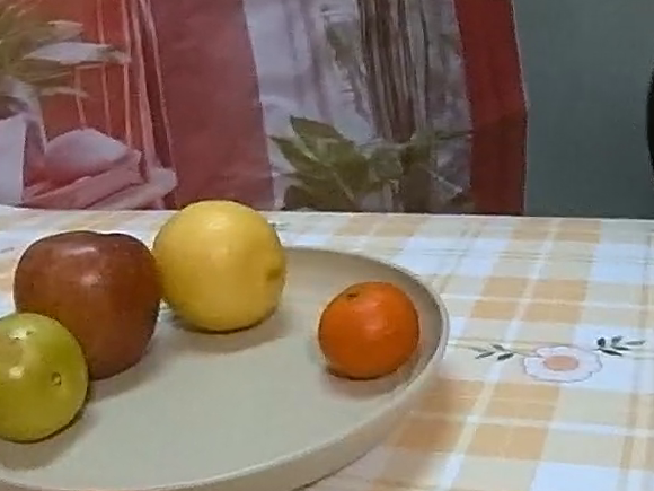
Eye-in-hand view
Which side of the red apple at <97, 295> would you tap to send it away from the middle of the picture, right or left? Right
When swapping the lemon and the mandarin at <370, 331>, which object travels toward the right of the frame: the mandarin at <370, 331> or the lemon? The lemon
With y pointing up, when moving the mouse from the green apple at <26, 376> to the lemon, is the vertical offset positive or negative? Positive
Pushing the red apple at <97, 295> rightward: does that bring it nearer the image centre? Yes
In which direction, left or right, would the green apple at <26, 376> travel across the frame if it were taken away from the middle? Left
With image x growing to the right, if the target is the mandarin at <370, 331> and the gripper is at the lemon, is the error (target x minus gripper x) negative or positive? Positive
